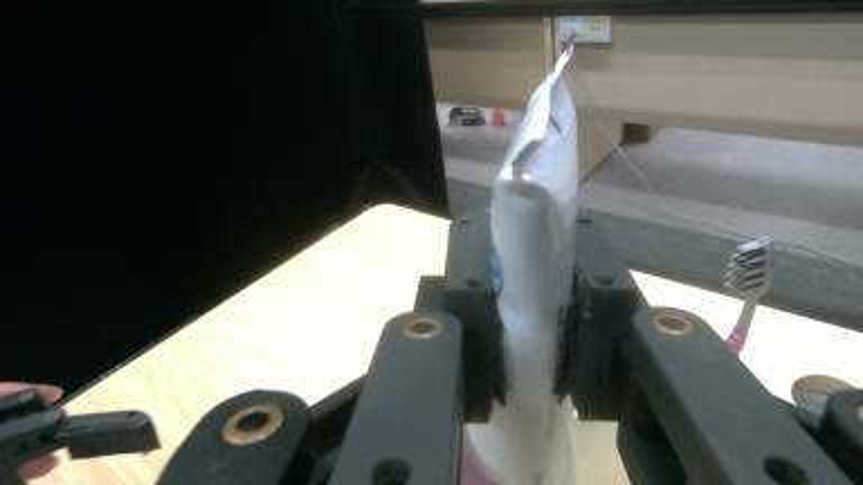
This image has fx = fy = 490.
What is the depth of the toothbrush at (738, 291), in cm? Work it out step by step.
True size ≈ 1.6 cm
Edges: (726, 289), (761, 297)
Size in the image = √((761 − 726)² + (297 − 289)²) = 36 px
Depth = focal length × true size / size in the image = 490 × 1.6 / 36 = 21.8 cm
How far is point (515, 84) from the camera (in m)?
1.72
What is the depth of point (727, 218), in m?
1.60
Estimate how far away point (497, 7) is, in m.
1.22
